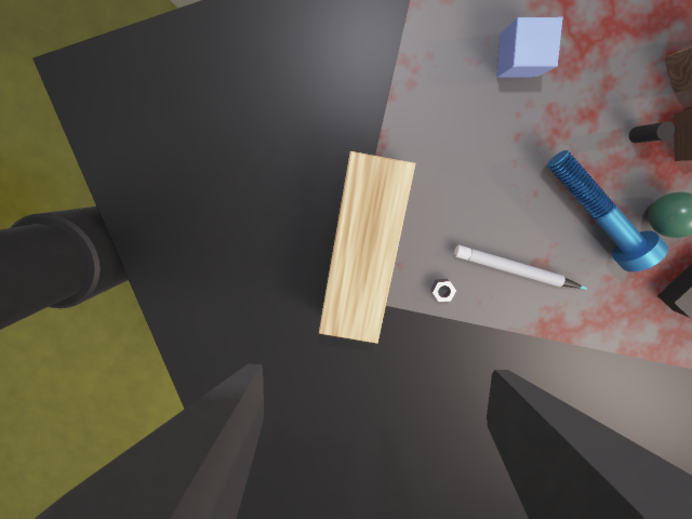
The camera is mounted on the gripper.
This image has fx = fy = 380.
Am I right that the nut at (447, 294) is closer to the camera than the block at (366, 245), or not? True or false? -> false
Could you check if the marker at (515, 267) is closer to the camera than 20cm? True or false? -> false
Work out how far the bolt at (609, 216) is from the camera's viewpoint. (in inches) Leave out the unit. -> 12.7
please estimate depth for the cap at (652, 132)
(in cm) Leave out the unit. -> 30.7
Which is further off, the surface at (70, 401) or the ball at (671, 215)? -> surface at (70, 401)
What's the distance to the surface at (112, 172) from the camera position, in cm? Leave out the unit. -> 34.5
